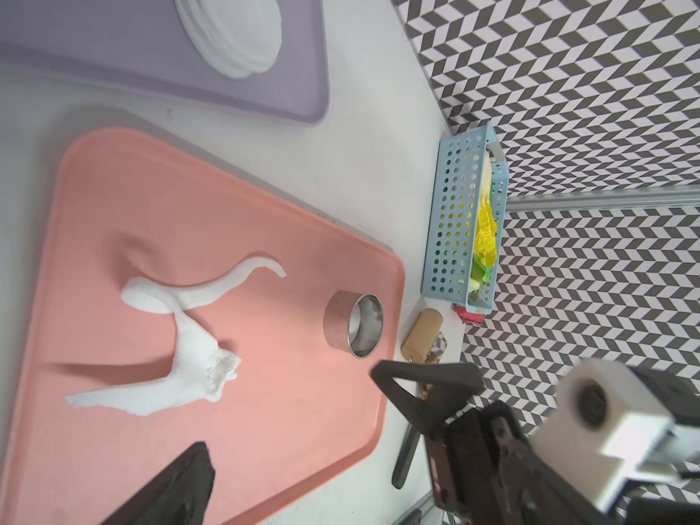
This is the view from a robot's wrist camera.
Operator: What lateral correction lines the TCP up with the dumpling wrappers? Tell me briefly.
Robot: Around 2.7 in left.
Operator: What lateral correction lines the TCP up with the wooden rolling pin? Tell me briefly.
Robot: Around 6.1 in right.
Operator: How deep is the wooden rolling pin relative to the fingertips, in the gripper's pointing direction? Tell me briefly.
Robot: Close to 13.7 in.
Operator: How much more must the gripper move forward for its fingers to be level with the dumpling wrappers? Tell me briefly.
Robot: Roughly 7.5 in ahead of the tips.
